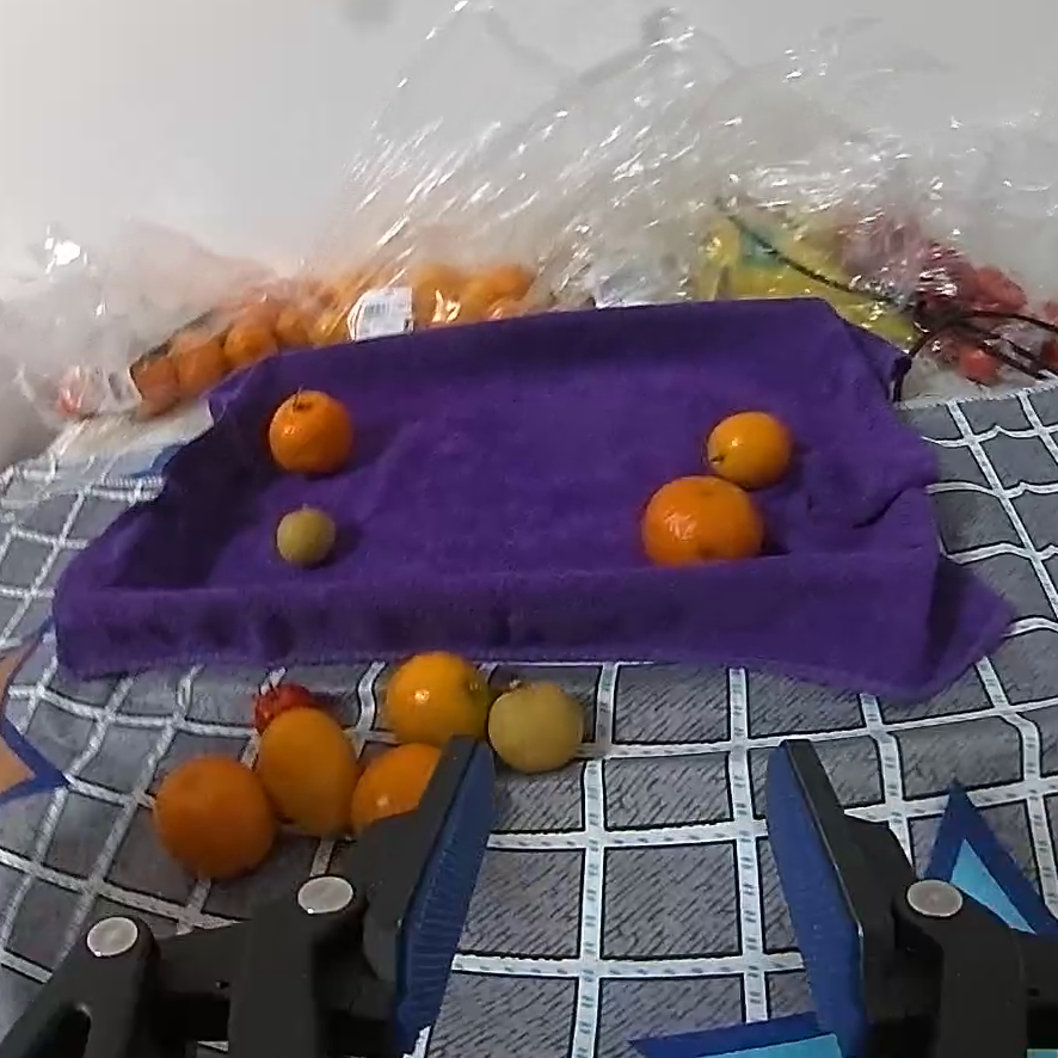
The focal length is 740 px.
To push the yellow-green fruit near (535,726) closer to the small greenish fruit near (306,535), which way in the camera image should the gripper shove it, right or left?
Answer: Left.
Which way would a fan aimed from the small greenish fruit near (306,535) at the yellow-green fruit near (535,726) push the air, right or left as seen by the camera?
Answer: Right.
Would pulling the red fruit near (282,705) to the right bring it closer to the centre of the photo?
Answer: Yes.
